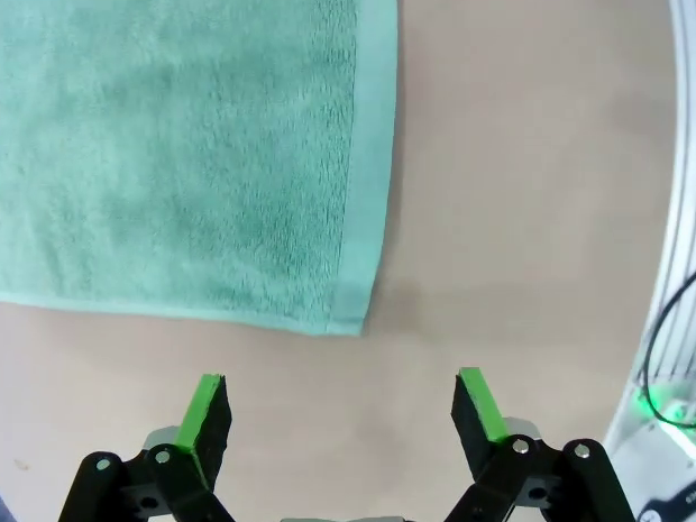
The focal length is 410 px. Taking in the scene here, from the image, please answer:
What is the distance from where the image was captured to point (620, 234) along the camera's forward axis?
0.604ft

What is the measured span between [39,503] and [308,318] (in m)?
0.392

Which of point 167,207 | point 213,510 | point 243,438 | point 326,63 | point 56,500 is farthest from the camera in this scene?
point 56,500

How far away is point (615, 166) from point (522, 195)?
5.7 cm

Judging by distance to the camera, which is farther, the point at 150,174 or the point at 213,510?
the point at 150,174

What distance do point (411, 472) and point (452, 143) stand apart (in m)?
0.196

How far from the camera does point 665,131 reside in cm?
16.6

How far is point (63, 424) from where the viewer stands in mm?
241

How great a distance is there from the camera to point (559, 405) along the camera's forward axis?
0.215 m

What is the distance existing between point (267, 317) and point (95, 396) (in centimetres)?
14.6

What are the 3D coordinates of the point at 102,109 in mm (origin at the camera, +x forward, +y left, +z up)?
(175, 127, 79)

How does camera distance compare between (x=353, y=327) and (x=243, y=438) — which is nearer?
(x=353, y=327)

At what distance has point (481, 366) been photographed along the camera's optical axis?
0.684ft

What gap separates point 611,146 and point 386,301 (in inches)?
5.58

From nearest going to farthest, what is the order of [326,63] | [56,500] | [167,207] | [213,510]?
[213,510]
[326,63]
[167,207]
[56,500]

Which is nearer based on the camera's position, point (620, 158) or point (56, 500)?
point (620, 158)

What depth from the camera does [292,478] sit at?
238 millimetres

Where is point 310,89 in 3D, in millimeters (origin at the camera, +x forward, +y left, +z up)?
(171, 17, 77)

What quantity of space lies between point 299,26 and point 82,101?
122 millimetres

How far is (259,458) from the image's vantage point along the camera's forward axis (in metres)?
0.234

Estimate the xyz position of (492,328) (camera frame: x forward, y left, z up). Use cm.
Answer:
(20.2, -7.5, -3.5)

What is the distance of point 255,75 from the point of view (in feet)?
0.557

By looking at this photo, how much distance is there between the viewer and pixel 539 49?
0.527 ft
